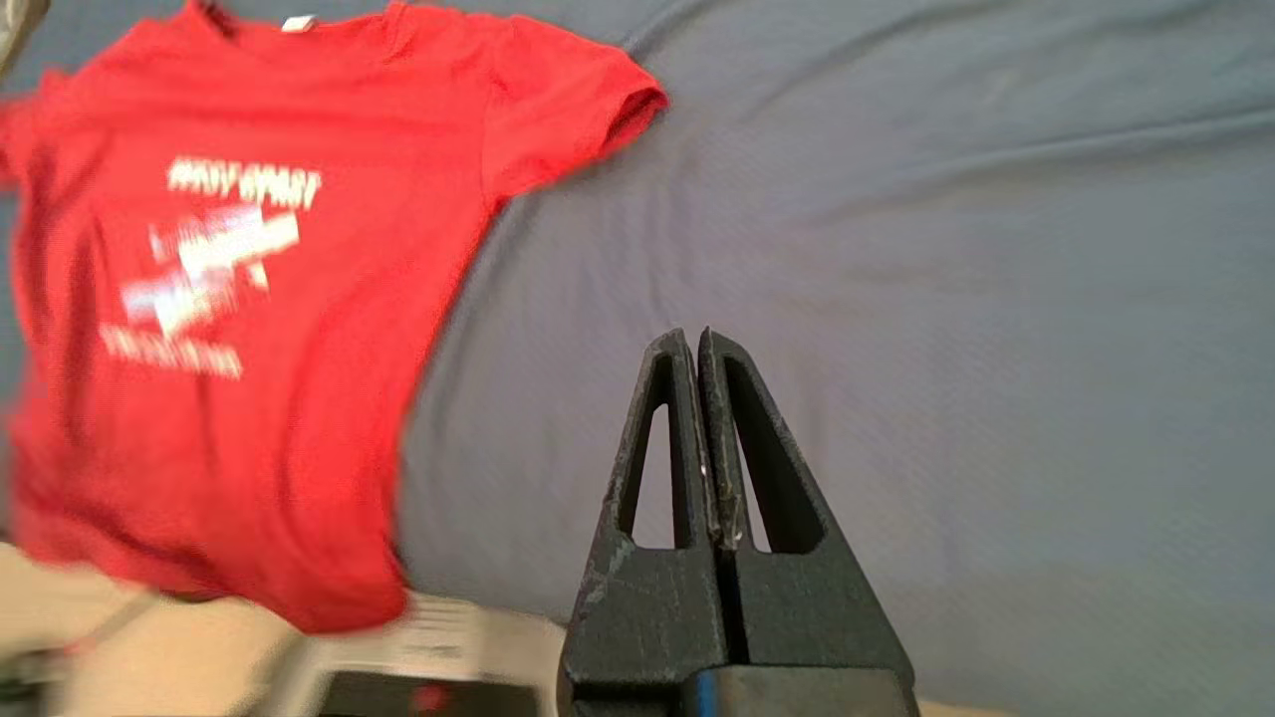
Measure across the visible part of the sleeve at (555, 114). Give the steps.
True size ≈ 13.0 cm
Endpoints: (487, 107), (649, 124)
Size in the image = sqrt((649 - 487)^2 + (124 - 107)^2) = 163 px
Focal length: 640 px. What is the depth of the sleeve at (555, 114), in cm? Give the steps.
Distance = focal length * true size / size in the image = 640 * 13.0 / 163 = 51.0 cm
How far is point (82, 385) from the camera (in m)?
0.49
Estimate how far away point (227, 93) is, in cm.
54.3
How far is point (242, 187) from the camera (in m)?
0.52
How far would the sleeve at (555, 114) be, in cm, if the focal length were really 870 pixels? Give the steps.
Distance = focal length * true size / size in the image = 870 * 13.0 / 163 = 69.4 cm
